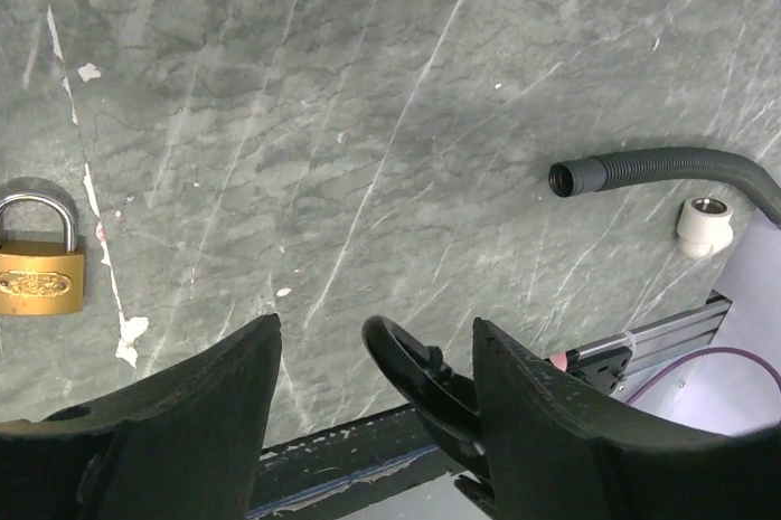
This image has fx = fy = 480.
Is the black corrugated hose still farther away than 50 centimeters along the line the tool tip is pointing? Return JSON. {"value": false}
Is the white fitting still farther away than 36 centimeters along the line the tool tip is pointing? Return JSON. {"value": false}
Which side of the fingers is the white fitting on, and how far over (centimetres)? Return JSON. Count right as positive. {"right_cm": 27.3}
